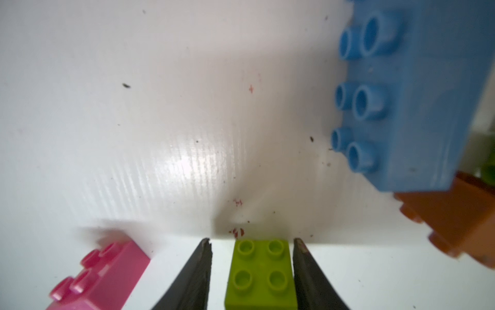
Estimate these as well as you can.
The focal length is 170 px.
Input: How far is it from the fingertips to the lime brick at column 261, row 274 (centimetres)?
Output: 1.9 centimetres.
